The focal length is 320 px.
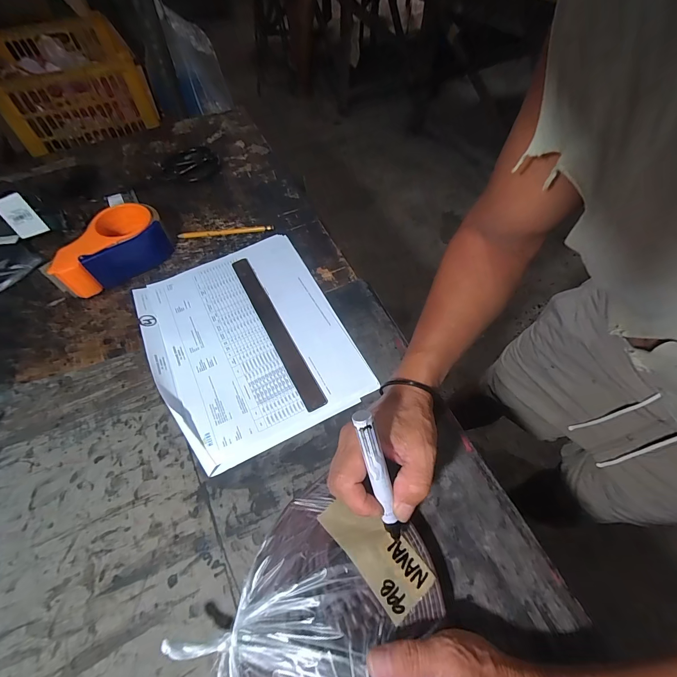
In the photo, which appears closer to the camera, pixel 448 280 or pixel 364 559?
pixel 364 559

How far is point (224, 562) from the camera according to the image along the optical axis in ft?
0.973

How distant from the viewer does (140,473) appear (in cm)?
33.7

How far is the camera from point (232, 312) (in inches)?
17.57

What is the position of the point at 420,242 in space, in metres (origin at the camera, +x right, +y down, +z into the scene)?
(0.415, -0.485, 1.627)

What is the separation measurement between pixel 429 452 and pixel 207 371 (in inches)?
10.95

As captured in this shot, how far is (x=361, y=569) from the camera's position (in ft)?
0.862

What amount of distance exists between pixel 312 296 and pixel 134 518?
0.319 meters

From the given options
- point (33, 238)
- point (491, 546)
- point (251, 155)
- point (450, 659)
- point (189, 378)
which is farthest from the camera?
point (251, 155)

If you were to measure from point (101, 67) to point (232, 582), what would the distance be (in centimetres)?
98.9

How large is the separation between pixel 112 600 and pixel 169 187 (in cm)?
60.4

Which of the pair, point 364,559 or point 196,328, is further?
point 196,328

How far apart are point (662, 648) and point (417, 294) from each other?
4.150ft

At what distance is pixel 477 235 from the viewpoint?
13.28 inches

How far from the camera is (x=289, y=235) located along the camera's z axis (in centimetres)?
52.3

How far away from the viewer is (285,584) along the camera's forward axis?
254 mm

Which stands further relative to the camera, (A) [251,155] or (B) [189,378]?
(A) [251,155]

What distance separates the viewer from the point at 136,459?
1.132 ft

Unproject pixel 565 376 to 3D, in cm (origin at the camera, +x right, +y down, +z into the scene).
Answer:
(37.1, 6.2, 52.7)

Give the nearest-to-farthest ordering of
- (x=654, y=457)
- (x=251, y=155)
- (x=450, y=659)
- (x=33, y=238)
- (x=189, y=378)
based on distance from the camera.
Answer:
1. (x=450, y=659)
2. (x=189, y=378)
3. (x=654, y=457)
4. (x=33, y=238)
5. (x=251, y=155)

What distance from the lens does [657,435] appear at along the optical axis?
1.417ft

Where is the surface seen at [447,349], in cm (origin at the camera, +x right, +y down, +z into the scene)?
(10.6, 1.1, 31.4)

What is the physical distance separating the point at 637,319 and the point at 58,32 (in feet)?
4.644
